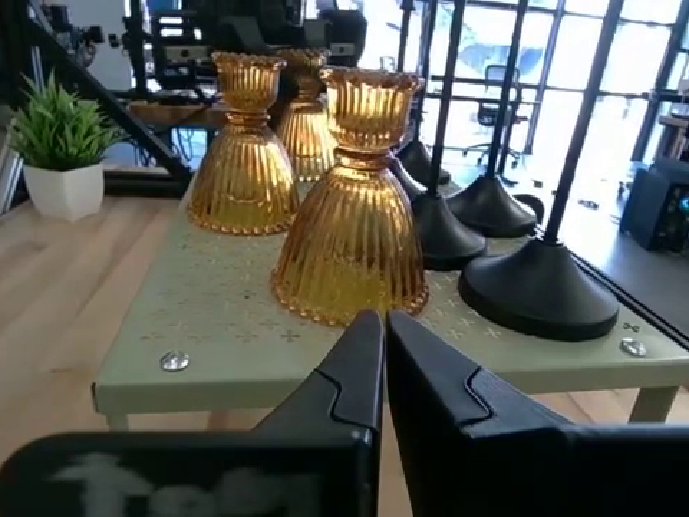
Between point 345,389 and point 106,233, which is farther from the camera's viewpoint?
point 106,233

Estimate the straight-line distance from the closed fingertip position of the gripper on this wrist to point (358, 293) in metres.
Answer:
0.07

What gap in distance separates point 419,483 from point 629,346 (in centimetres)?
14.4

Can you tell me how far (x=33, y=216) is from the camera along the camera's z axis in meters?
0.61

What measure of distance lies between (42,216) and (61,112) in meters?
0.14

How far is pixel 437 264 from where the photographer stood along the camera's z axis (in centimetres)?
23.4

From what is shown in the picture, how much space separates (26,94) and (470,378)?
2.379 ft

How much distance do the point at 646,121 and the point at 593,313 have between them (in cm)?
477.5

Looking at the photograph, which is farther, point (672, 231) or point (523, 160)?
point (523, 160)

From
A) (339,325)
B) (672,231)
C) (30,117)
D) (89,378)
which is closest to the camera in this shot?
(339,325)

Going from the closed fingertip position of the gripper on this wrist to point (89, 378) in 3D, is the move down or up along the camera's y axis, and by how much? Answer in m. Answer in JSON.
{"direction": "down", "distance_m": 0.070}

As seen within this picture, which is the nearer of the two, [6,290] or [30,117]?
[6,290]

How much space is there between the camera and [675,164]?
333.2 cm

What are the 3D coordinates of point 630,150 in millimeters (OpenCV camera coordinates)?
(2618, -990, 4218)

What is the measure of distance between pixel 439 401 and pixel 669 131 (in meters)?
4.47

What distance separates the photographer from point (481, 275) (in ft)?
0.68

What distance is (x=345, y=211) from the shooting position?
183 mm

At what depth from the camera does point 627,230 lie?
351.7 centimetres

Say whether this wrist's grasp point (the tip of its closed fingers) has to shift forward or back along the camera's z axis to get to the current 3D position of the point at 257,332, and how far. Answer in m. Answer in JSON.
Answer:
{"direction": "forward", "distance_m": 0.065}

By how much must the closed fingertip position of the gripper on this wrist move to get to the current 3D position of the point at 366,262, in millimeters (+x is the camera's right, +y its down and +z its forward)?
(-2, -16, 74)

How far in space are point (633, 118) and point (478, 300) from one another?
4862 mm

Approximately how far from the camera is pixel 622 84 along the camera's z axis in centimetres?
403.3

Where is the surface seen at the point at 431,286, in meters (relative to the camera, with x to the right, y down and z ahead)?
(0.040, 0.013, 0.218)

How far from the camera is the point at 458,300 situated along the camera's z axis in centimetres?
20.7

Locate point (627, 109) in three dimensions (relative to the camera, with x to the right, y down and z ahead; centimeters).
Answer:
(253.8, -132.9, 412.5)

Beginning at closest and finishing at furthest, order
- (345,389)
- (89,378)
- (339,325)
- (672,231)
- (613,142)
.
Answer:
(345,389)
(339,325)
(89,378)
(672,231)
(613,142)

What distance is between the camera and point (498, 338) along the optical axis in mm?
183
